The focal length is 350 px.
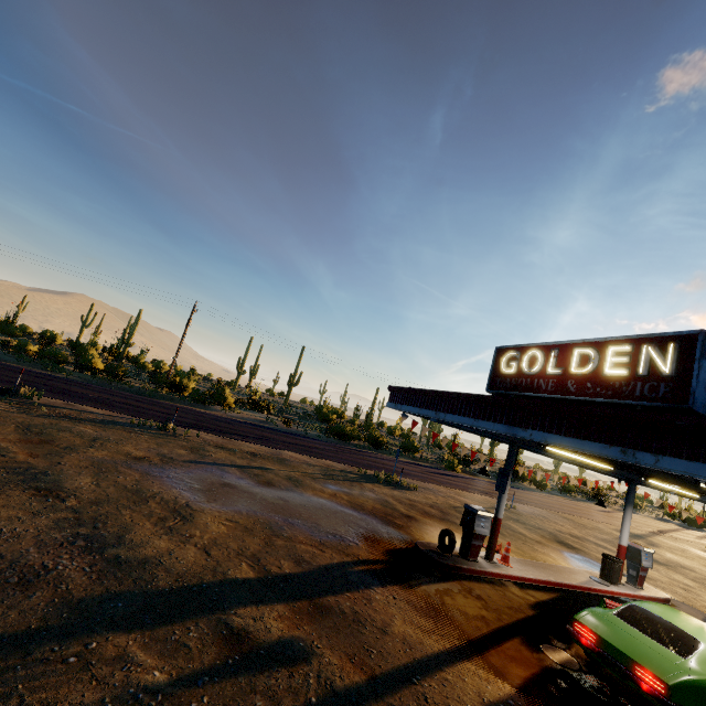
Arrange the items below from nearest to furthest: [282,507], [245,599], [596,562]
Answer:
1. [245,599]
2. [282,507]
3. [596,562]

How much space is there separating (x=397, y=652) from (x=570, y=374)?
282 inches

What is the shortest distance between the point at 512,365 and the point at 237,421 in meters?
20.7

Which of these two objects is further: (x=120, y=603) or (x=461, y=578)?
(x=461, y=578)

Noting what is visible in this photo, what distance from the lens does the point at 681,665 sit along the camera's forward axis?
235 inches

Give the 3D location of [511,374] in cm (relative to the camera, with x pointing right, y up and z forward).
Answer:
(480, -65, 1070)

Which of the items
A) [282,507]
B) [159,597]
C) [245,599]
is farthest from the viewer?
[282,507]

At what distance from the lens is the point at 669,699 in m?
5.57

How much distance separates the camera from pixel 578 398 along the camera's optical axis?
8438 mm

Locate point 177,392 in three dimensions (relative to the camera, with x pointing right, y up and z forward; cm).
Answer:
(-1575, -350, 3159)

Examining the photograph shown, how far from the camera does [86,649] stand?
4270mm

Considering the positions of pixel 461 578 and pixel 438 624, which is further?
pixel 461 578

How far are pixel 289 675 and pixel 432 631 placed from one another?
11.0 ft

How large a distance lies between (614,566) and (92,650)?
52.2 feet

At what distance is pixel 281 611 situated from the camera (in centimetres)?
600

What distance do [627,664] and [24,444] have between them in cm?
1522

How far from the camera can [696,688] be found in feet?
18.6

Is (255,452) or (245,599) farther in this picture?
(255,452)

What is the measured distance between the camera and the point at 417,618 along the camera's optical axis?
7090mm

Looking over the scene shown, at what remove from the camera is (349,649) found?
5590 millimetres

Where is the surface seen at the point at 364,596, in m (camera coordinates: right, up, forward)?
(0.24, -5.02, 7.28)

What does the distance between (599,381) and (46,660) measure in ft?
34.3

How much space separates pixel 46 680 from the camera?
12.4 feet
